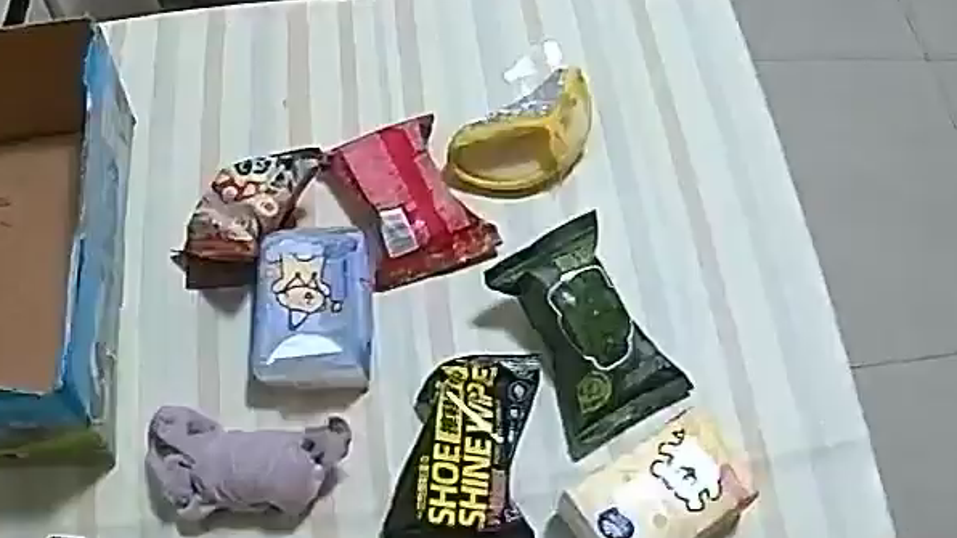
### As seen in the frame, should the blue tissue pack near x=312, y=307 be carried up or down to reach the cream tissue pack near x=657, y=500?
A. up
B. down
B. down

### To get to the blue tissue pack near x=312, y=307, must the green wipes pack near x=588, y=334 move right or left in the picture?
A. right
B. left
B. left

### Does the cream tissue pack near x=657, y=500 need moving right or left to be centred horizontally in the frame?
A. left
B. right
A. left

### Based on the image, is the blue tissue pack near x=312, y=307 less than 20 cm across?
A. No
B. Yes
B. Yes

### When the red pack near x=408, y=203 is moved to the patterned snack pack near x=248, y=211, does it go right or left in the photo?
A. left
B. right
A. left

